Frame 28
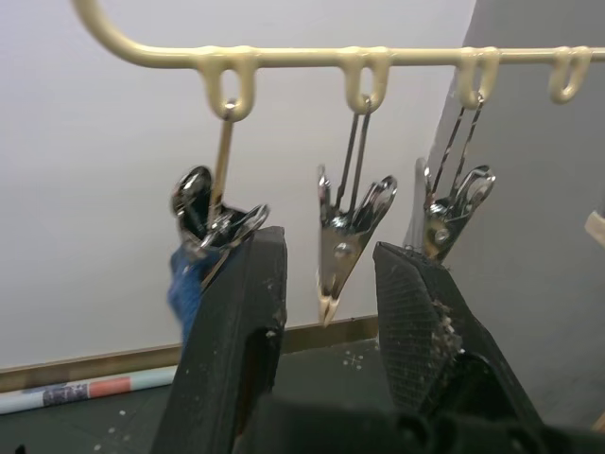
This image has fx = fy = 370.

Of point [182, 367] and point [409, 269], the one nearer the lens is point [182, 367].
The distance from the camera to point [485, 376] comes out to 62 millimeters.
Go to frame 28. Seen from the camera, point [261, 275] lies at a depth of 74 millimeters.
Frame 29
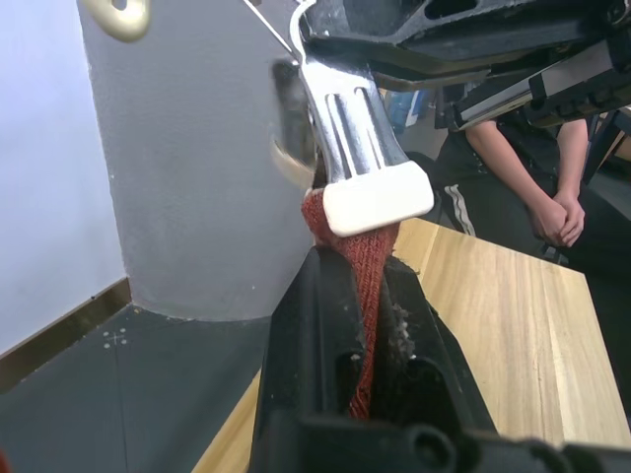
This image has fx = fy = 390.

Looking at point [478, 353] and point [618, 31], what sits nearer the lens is point [618, 31].
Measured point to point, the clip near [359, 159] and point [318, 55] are 26 millimeters apart.
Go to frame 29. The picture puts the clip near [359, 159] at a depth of 76 millimeters.
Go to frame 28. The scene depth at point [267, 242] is 85 millimeters.
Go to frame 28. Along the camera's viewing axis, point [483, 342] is 65 millimeters out.
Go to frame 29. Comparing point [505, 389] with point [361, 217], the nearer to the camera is point [361, 217].
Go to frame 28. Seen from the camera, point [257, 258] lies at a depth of 79 millimeters.
